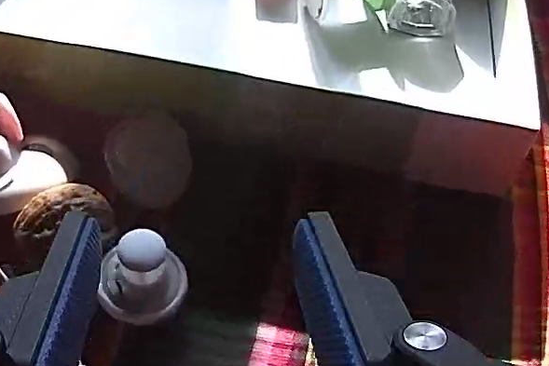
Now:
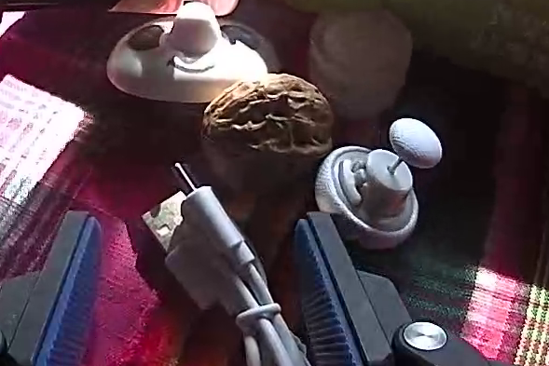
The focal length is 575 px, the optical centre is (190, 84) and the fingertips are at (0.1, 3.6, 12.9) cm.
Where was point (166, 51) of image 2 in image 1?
out of view
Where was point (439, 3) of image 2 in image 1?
[216, 105]
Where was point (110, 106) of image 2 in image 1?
out of view
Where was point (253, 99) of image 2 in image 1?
[43, 212]
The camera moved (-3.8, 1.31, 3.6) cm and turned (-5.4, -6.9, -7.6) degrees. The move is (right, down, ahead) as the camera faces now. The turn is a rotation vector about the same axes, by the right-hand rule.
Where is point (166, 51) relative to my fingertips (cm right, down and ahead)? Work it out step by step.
In image 1: out of view, so can't triangulate
Depth ≈ 14.4 cm
Right of the camera = (x − centre x) × depth ÷ focal length = (166 − 190) × 14.4 ÷ 575 = -0.6 cm
Down from the camera = (y − centre y) × depth ÷ focal length = (51 − 84) × 14.4 ÷ 575 = -0.8 cm
Offset = (right, down, depth) − fingertips = (-0.6, -0.8, 14.4) − (0.1, 3.6, 12.9) = (-0.7, -4.4, 1.5) cm
Between the fingers? no
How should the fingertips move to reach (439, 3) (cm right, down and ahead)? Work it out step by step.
In image 1: (216, 105)
Lens distortion: too large to triangulate
Depth ≈ 14.1 cm
Right of the camera ≈ 6.6 cm
Down from the camera ≈ -2.1 cm
Offset = (right, down, depth) − fingertips = (6.6, -2.1, 14.1) − (0.1, 3.6, 12.9) = (6.5, -5.7, 1.2) cm
Between the fingers? no
